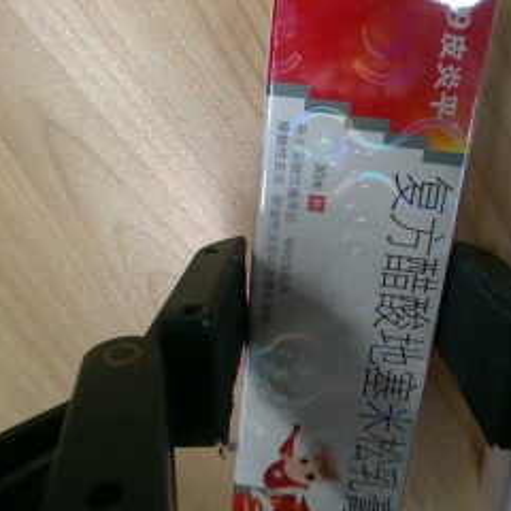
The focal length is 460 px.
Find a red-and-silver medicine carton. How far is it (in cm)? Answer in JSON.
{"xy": [375, 69], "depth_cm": 7.5}
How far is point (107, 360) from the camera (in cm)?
6.7
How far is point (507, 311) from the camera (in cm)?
7.2
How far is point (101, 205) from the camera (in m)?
0.12
